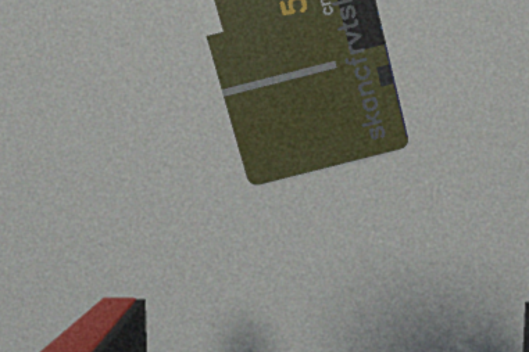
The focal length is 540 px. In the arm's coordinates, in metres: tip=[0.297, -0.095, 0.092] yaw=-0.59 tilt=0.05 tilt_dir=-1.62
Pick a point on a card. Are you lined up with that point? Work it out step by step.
Card: pixel (295, 31)
Where the gripper would land: (330, 221)
Offset right in the image ≈ -0.011 m
Offset up in the image ≈ 0.062 m
Image right, in the arm's axes = (cos(yaw), sin(yaw)) = (cos(-0.59), sin(-0.59)) = (0.831, -0.556)
Image up, in the arm's axes = (-sin(yaw), cos(yaw)) = (0.556, 0.831)
Move = offset right × image right + offset up × image up = -0.011 × (0.831, -0.556) + 0.062 × (0.556, 0.831) = (0.025, 0.058) m
New position = tip + move = (0.297, -0.095) + (0.025, 0.058) = (0.322, -0.037) m
Distance to move = √(0.025² + 0.058²) = 0.063 m
Lined up (within 0.02 m)? 0.063 ≥ 0.02, so no
